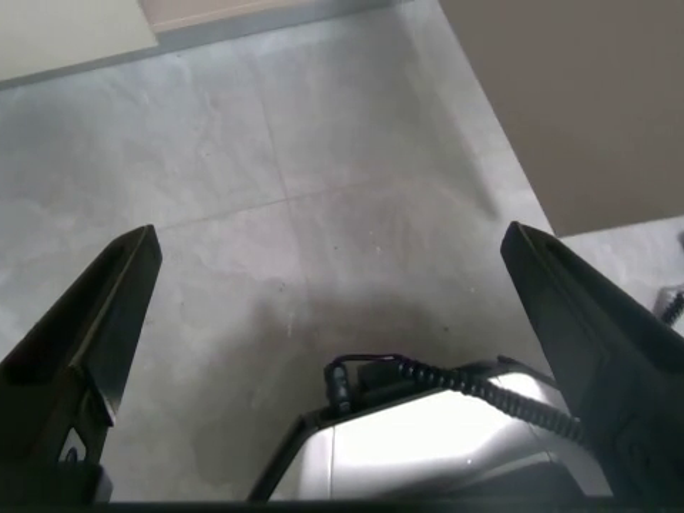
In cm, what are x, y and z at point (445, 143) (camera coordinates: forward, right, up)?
(72.9, 15.6, 17.3)

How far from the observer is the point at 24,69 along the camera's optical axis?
538mm

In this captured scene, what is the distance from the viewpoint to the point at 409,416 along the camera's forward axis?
433mm

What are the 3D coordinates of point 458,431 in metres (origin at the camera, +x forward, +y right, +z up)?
(0.451, 0.110, -0.166)

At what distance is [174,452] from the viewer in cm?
63.9

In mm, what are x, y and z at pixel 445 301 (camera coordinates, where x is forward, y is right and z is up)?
(717, 154, -68)

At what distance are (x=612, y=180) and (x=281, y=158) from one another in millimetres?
415

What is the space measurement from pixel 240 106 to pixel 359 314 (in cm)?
35.7

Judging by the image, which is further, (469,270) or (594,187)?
(469,270)

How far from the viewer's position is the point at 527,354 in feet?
2.425

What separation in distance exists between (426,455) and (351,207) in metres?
0.365

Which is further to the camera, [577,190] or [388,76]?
[388,76]

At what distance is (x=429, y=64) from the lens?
73.9 centimetres

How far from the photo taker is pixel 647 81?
416 millimetres

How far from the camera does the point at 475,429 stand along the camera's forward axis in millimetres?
454

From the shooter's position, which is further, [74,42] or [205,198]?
[205,198]

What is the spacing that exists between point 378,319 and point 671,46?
453 mm

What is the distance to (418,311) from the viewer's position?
0.709 meters

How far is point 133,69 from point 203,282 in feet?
1.092

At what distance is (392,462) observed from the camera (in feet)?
1.469

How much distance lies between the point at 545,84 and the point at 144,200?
527 millimetres
